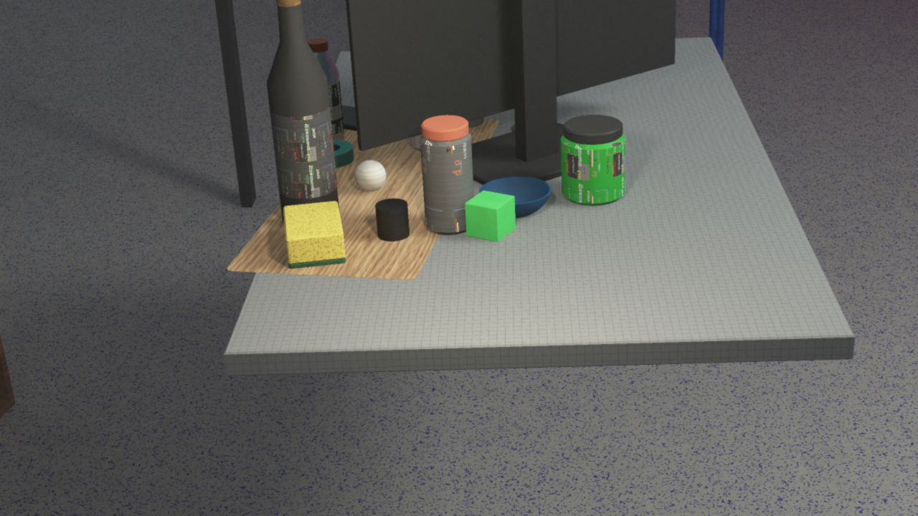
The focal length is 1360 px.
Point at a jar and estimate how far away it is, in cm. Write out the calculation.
Location: (593, 160)
Edges: (593, 115), (593, 205)
Size in the image = 205 - 115 = 90 px
True size ~ 11.9 cm
Depth = focal length * true size / size in the image = 1360 * 11.9 / 90 = 179.8 cm
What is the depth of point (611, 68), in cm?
197.1
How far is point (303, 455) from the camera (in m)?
2.652
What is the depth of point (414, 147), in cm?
199.2
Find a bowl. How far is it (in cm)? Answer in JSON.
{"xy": [523, 191], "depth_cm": 179.7}
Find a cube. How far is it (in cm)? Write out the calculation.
Location: (490, 216)
Edges: (489, 191), (491, 240)
Size in the image = sqrt((491 - 489)**2 + (240 - 191)**2) = 49 px
True size ~ 6.3 cm
Depth = focal length * true size / size in the image = 1360 * 6.3 / 49 = 174.9 cm
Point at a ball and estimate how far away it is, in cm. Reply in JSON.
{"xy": [370, 175], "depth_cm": 183.3}
